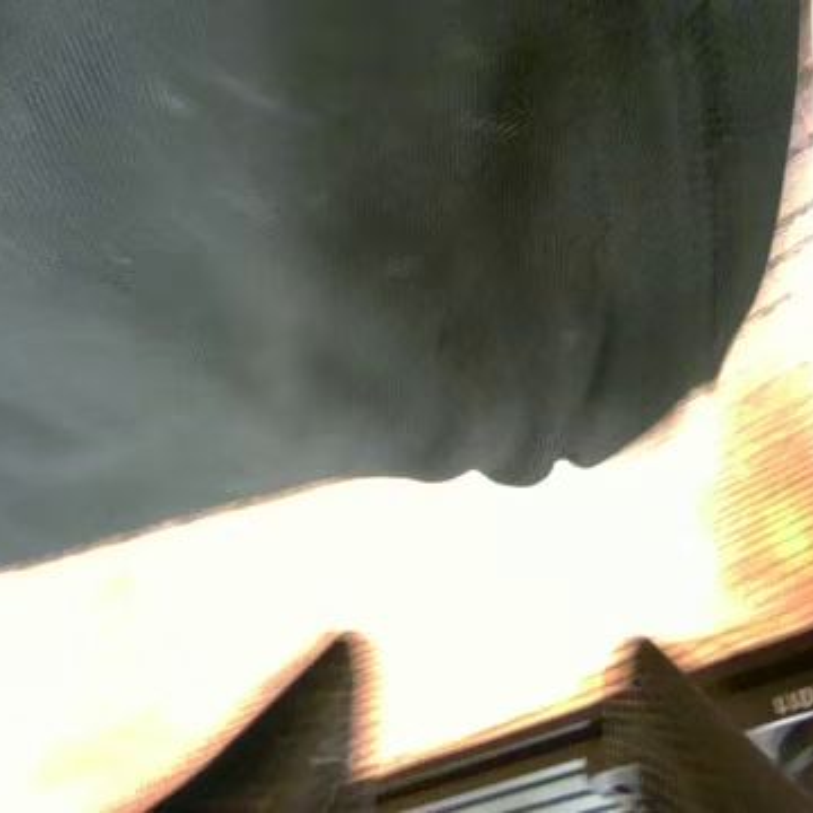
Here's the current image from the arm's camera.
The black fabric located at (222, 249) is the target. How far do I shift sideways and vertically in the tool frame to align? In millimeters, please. left 56; up 37
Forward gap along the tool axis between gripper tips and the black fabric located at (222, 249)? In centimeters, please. 8.0
